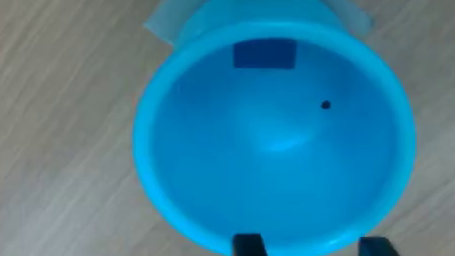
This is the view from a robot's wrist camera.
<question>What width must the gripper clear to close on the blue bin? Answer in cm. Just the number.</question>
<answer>10.3</answer>
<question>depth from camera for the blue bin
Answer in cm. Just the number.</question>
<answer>29.3</answer>
